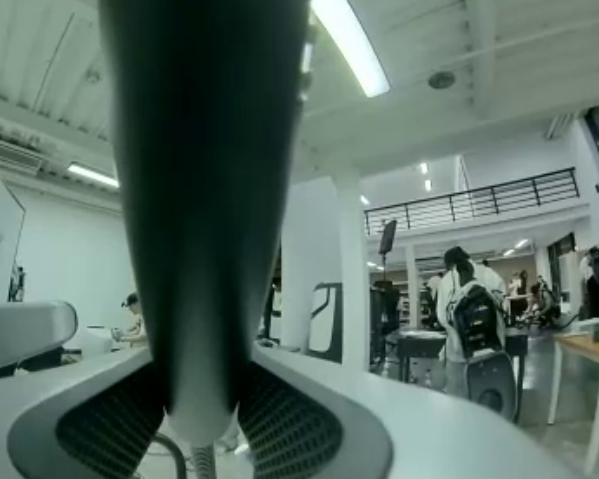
is pixel (335, 72) nearer to camera compared to pixel (302, 242)
1: Yes 2: No
1: Yes
Tell me the distance from the viewpoint to pixel (2, 132).
1: 70 cm 2: 158 cm 3: 105 cm 4: 238 cm
2: 158 cm
depth of pixel (111, 288)
1: 219 cm 2: 337 cm
2: 337 cm
